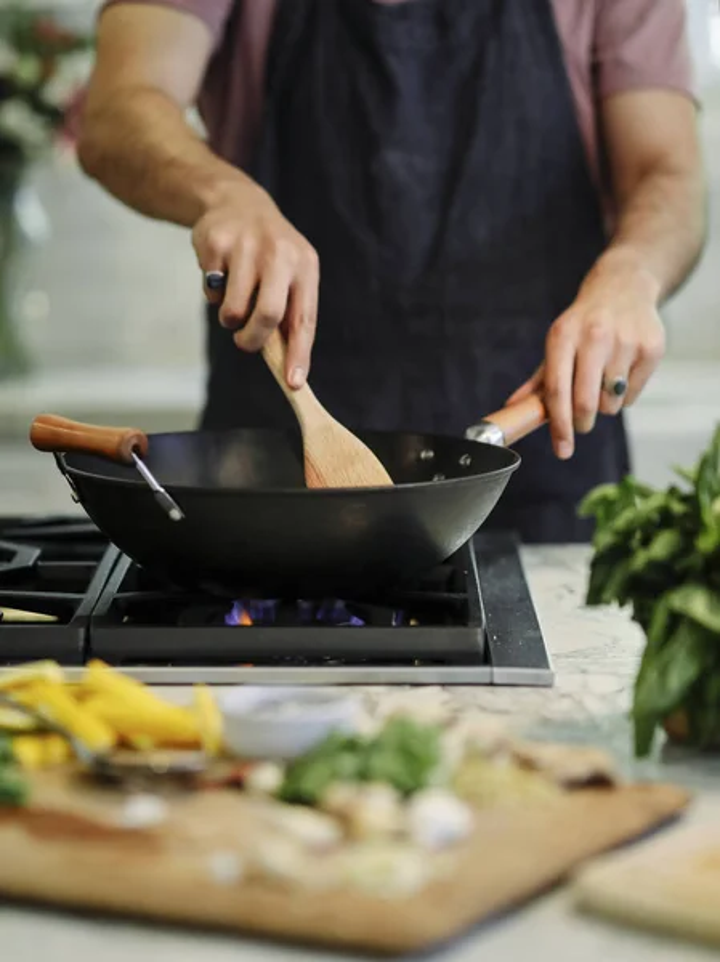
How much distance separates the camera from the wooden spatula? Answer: 2.04 meters
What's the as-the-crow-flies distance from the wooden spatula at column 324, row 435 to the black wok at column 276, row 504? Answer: 0.31 meters
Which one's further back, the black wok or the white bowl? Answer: The black wok
